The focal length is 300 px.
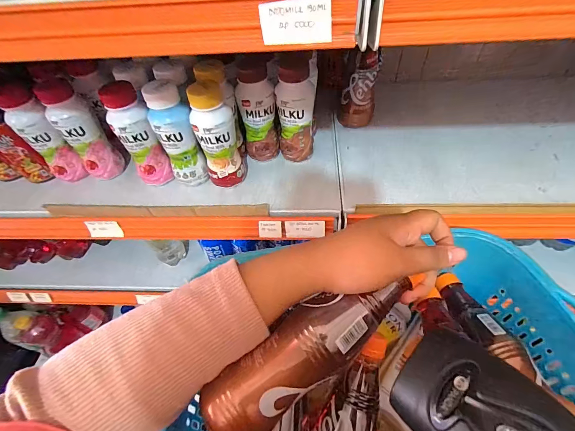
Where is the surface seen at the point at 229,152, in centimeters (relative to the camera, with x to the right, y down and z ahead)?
(-7.7, -8.4, 39.4)

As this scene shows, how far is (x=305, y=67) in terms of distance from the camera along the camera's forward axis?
1.210 ft

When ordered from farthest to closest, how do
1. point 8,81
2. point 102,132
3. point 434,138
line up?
point 434,138 > point 102,132 > point 8,81

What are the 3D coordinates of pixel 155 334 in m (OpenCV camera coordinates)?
(-0.091, 0.083, 0.204)

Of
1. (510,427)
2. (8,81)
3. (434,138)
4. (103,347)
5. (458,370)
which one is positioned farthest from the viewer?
(434,138)

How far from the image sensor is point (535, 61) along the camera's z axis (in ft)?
1.839

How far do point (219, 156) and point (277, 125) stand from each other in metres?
0.107

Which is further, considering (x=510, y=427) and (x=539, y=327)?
(x=539, y=327)

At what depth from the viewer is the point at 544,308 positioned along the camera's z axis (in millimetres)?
297

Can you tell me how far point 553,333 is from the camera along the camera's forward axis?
29.2 centimetres

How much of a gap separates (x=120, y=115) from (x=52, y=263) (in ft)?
1.705

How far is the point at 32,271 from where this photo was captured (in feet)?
2.320

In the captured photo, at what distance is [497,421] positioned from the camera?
0.140 meters

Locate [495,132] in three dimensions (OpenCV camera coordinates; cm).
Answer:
(34.0, -13.7, 48.4)

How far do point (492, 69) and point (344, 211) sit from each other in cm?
47.9

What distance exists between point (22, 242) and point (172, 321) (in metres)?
0.640

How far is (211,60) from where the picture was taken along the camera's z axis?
1.270ft

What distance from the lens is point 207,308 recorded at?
21.1cm

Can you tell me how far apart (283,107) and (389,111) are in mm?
246

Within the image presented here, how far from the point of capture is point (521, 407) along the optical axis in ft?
0.454

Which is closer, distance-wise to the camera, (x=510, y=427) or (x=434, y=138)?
(x=510, y=427)

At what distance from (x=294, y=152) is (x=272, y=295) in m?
0.274

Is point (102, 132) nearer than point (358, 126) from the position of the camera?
Yes
